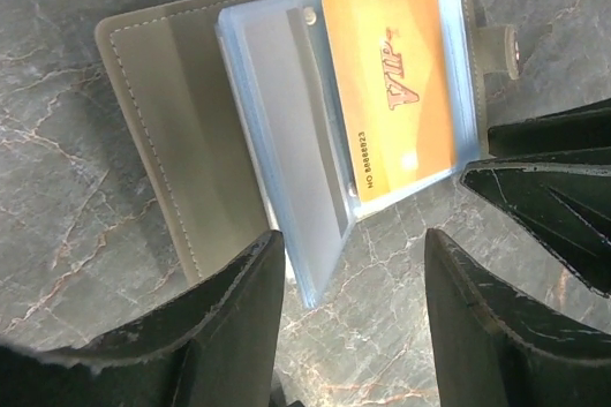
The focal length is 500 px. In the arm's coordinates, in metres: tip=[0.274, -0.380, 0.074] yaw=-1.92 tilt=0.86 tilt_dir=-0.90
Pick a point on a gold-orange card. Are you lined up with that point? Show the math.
Gold-orange card: pixel (381, 14)
Spot straight below the gripper: (294, 212)
Offset right in the image ≈ 0.040 m
Offset up in the image ≈ 0.074 m
Image right, in the arm's axes = (cos(yaw), sin(yaw)) = (cos(-1.92), sin(-1.92)) = (-0.342, -0.940)
Image up, in the arm's axes = (-sin(yaw), cos(yaw)) = (0.940, -0.342)
Move = offset right × image right + offset up × image up = 0.040 × (-0.342, -0.940) + 0.074 × (0.940, -0.342) = (0.056, -0.063) m
New position = tip + move = (0.274, -0.380) + (0.056, -0.063) = (0.330, -0.443) m
Length of the move = √(0.056² + (-0.063)²) = 0.084 m
Lined up (within 0.02 m)? 0.084 ≥ 0.02, so no
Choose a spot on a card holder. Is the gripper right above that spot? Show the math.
Card holder: pixel (156, 40)
Spot straight below the gripper: (294, 212)
Offset right in the image ≈ -0.042 m
Offset up in the image ≈ 0.061 m
Image right, in the arm's axes = (cos(yaw), sin(yaw)) = (cos(-1.92), sin(-1.92)) = (-0.342, -0.940)
Image up, in the arm's axes = (-sin(yaw), cos(yaw)) = (0.940, -0.342)
Move = offset right × image right + offset up × image up = -0.042 × (-0.342, -0.940) + 0.061 × (0.940, -0.342) = (0.072, 0.019) m
New position = tip + move = (0.274, -0.380) + (0.072, 0.019) = (0.346, -0.361) m
Length of the move = √(0.072² + 0.019²) = 0.074 m
Lined up (within 0.02 m)? 0.074 ≥ 0.02, so no
